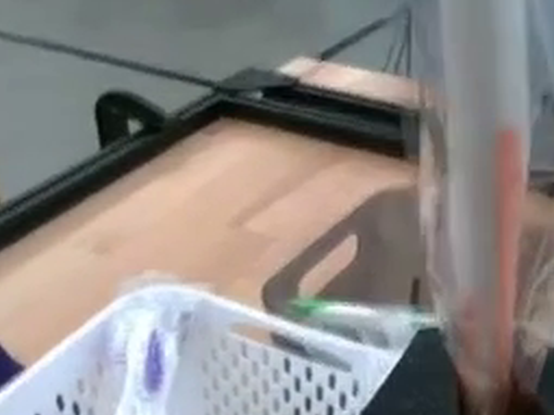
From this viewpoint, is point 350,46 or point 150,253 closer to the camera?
point 150,253

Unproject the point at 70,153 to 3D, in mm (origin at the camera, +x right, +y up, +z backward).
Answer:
(-667, 178, -2526)

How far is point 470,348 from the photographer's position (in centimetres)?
8.6

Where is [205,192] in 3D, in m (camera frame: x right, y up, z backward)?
(-0.053, 0.012, -0.575)

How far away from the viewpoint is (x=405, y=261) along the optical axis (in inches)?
16.51

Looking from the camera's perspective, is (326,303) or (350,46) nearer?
(326,303)

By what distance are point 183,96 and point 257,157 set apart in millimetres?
2412

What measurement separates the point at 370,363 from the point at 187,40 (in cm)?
338.2

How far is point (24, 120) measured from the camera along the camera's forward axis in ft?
9.052

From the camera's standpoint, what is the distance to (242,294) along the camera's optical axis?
46.0cm

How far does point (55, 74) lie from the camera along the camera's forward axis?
10.309 ft

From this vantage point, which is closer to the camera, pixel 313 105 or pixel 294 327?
pixel 294 327

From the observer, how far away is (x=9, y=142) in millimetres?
2618

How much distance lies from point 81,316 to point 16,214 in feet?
0.381

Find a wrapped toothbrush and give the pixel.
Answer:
(474, 96)

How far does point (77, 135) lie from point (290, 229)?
2.245 m

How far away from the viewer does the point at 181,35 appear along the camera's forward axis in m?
3.586

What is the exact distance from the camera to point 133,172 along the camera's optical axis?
60.3cm
